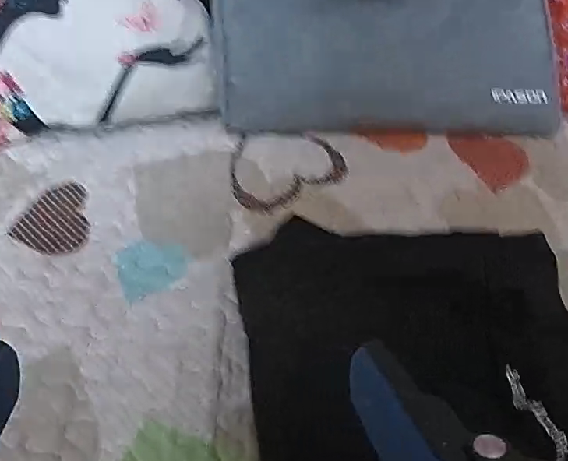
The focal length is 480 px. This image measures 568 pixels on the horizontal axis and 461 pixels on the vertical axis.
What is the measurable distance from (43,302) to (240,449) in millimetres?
173

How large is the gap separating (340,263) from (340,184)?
0.397ft

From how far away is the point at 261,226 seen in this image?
0.360 meters

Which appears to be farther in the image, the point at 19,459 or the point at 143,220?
the point at 143,220

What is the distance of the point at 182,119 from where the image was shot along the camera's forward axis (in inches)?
18.36

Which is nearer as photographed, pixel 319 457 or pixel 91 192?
pixel 319 457

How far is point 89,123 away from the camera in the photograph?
0.427m

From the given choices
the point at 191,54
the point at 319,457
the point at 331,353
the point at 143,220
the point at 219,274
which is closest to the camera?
the point at 319,457

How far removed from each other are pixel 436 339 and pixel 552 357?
81 mm

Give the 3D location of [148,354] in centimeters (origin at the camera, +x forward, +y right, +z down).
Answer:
(27.4, -8.0, 7.6)

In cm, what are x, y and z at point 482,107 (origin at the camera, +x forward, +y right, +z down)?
(45.8, 21.1, -12.2)

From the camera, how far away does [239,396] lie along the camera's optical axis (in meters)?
0.254

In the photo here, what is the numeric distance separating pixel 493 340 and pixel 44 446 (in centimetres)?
26.0

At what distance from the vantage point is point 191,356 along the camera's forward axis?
0.274 metres

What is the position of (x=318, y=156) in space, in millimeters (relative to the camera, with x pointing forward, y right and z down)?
(426, 32, -65)

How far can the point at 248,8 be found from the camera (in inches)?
16.26

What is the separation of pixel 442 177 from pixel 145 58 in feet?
0.955

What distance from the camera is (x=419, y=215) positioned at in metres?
0.370

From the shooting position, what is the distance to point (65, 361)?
265 mm

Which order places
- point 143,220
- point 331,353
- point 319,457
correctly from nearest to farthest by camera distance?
point 319,457 < point 331,353 < point 143,220

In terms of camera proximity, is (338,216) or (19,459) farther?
(338,216)

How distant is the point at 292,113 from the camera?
44.3cm

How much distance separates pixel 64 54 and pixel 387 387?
1.361 feet
